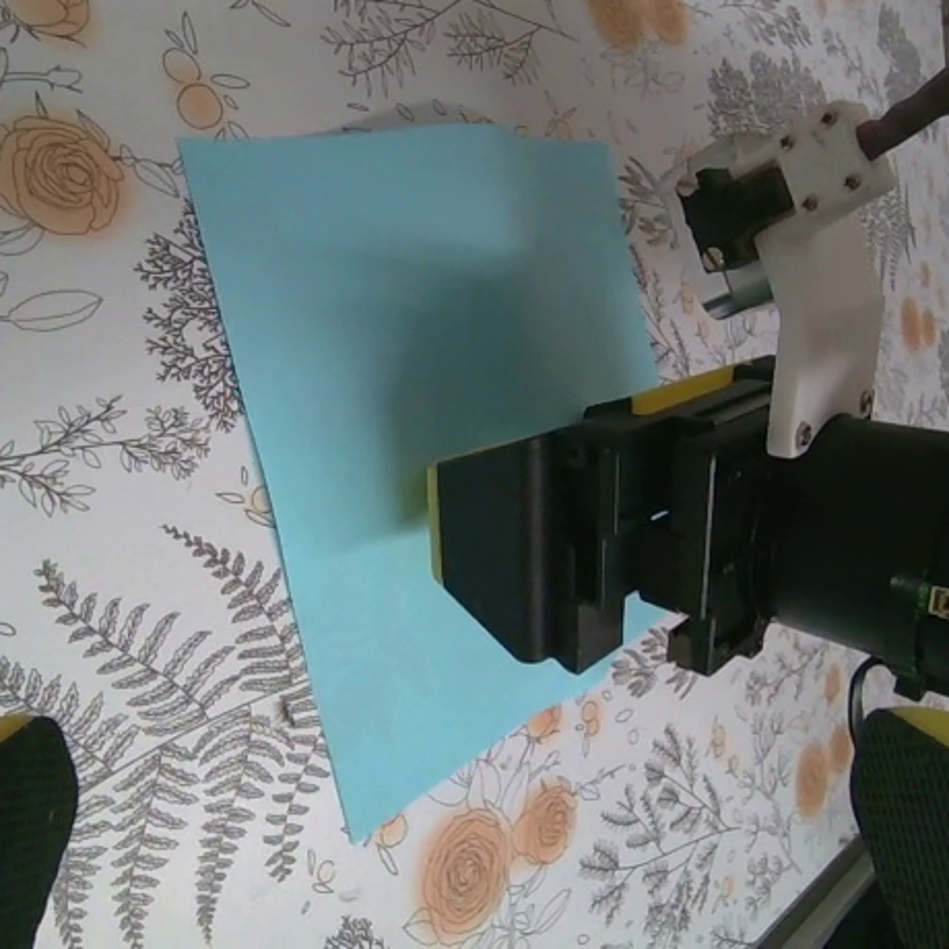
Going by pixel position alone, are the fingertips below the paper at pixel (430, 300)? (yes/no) yes
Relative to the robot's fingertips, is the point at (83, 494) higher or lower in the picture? higher
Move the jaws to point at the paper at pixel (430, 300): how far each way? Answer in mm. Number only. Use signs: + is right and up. (-7, +4)
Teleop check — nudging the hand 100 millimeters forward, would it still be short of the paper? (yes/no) yes
